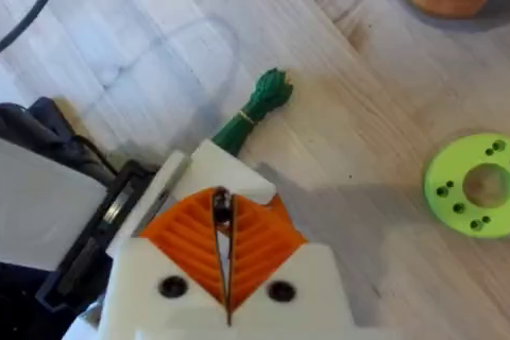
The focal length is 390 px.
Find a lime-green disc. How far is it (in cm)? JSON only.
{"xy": [481, 149], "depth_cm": 32.6}
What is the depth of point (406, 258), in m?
0.36
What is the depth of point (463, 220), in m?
0.33
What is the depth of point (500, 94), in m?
0.34
